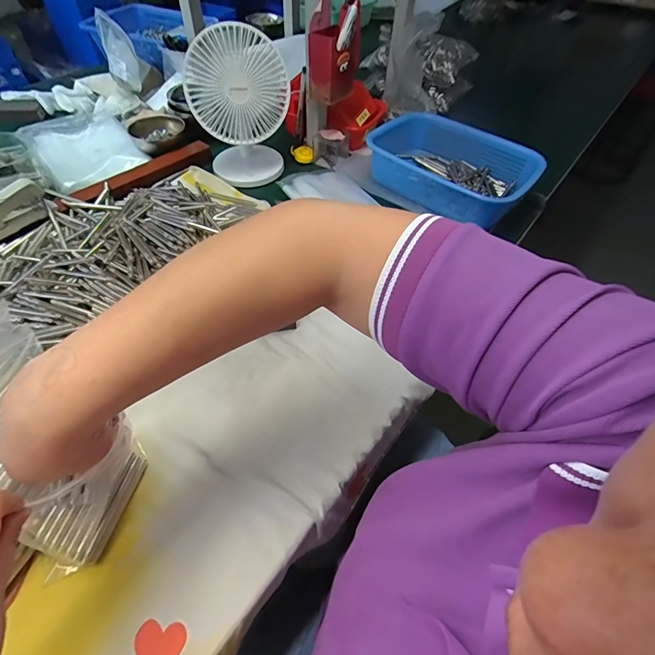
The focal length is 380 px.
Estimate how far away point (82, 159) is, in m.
0.754
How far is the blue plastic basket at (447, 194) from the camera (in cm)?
69.6
